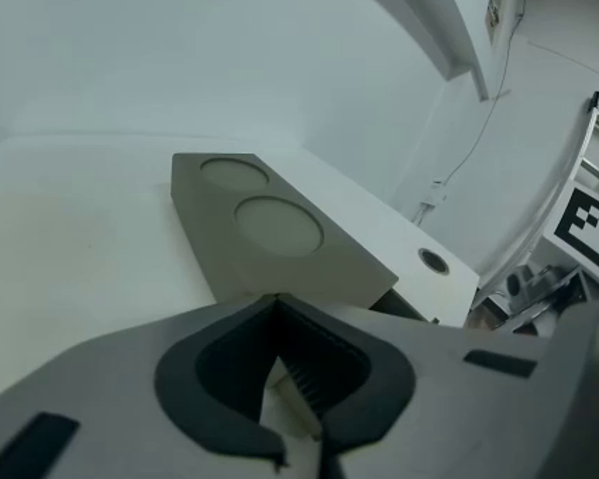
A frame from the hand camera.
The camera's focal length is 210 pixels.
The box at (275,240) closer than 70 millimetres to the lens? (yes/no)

no

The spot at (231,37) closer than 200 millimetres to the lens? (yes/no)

no

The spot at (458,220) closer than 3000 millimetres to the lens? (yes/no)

yes

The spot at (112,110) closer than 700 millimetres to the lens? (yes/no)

yes

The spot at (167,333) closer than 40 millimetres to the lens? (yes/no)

no

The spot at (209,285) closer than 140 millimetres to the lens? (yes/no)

no

